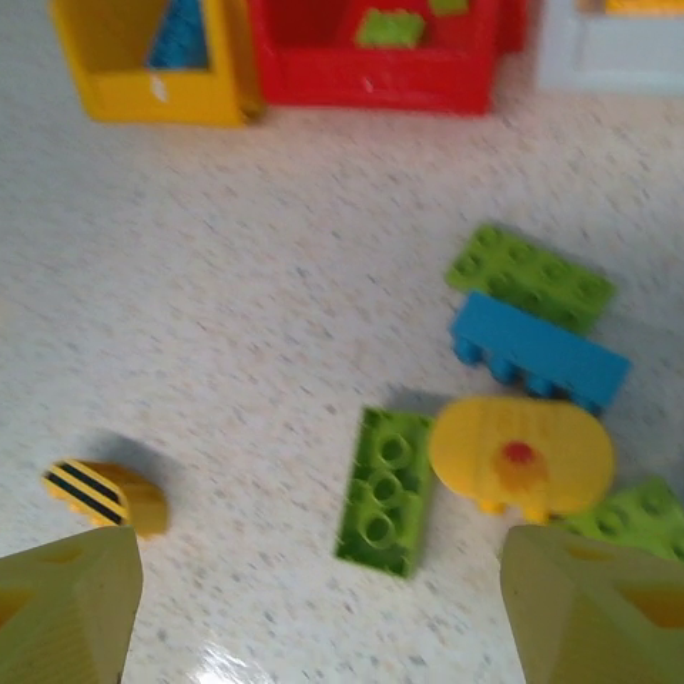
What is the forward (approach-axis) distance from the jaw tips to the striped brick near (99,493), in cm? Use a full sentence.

The forward distance from the fingertips along the gripper's pointing direction to the striped brick near (99,493) is 14.0 cm.

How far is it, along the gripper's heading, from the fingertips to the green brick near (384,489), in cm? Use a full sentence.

The fingertips would draw even with the green brick near (384,489) after a forward move of 10.9 cm.

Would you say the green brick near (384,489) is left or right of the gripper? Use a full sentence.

To line up with the green brick near (384,489), the gripper must shift right.

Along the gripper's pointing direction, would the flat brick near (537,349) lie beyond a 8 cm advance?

yep

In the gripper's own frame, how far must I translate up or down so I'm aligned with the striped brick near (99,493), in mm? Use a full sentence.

The up/down move of the end effector in its own frame that lines it up with the striped brick near (99,493) is 109 mm down.

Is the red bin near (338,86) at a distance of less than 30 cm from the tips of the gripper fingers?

yep

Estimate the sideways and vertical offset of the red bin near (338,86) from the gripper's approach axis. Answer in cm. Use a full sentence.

Aligning the claw with the red bin near (338,86) in gripper coordinates takes 1.1 cm right and 6.7 cm up.

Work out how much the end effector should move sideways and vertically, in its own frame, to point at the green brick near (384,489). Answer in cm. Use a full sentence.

To line the gripper up with the green brick near (384,489) in its own frame, it should move 2.8 cm right and 7.9 cm down.

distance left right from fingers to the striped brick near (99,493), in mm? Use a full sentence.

Measured left/right from the fingertips, the striped brick near (99,493) sits 104 mm left.

